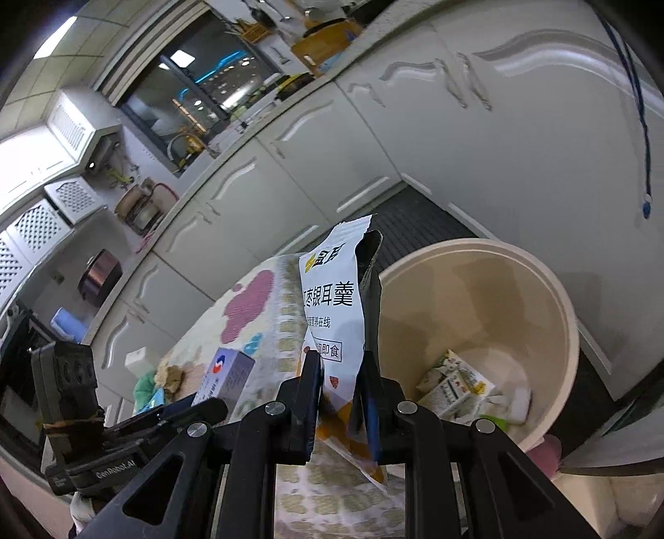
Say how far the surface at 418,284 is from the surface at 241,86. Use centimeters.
The straight-line distance between the surface at 418,284 and the surface at 241,86 is 189.9 cm.
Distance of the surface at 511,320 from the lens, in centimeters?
The image puts the surface at 511,320 at a depth of 30.3 cm.
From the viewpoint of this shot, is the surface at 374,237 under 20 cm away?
Yes
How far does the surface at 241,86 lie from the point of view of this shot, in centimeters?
Measured from the camera, the surface at 241,86 is 127.1 cm away.
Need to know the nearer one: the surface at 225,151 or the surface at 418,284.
Between the surface at 418,284 and the surface at 225,151, the nearer to the camera turns out to be the surface at 418,284.
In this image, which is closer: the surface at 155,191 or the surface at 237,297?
Of the surface at 155,191 and the surface at 237,297, the shallower in depth is the surface at 237,297.
